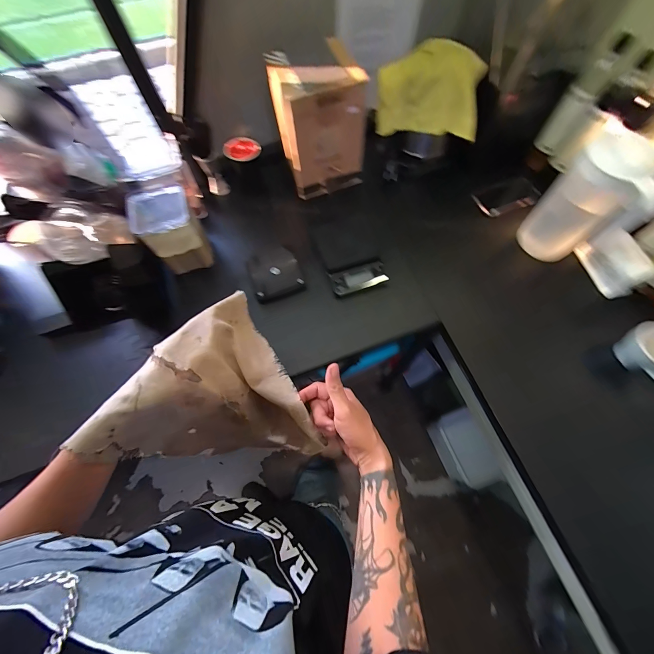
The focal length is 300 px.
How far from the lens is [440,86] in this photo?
2.219 feet

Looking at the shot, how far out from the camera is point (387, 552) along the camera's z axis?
32.8 cm

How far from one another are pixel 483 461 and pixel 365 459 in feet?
3.305

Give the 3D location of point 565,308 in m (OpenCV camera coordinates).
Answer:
(0.562, -0.044, 0.703)

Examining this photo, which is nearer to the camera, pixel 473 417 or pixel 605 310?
pixel 605 310

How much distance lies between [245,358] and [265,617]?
0.280 metres

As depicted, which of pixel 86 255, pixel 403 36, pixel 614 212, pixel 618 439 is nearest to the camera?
pixel 86 255

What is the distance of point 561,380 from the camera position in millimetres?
676

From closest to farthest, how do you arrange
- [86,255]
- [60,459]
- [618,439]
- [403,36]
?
1. [60,459]
2. [86,255]
3. [618,439]
4. [403,36]

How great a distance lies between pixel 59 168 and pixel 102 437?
41.3 centimetres

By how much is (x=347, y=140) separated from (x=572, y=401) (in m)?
0.776

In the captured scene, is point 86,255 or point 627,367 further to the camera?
point 627,367

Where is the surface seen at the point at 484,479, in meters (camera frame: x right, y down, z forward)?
(0.602, 0.582, 1.140)

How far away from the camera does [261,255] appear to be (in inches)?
28.09

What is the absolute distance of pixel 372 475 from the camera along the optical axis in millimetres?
376

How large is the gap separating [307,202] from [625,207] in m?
0.679

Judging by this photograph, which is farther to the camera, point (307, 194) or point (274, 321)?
point (307, 194)

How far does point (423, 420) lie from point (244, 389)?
3.870ft

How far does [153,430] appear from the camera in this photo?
1.311 feet

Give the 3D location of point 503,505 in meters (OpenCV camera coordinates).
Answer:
(0.760, 0.769, 1.287)

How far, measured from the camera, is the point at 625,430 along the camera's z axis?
0.645 metres

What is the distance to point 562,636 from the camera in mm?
1053

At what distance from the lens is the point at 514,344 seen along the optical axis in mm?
733
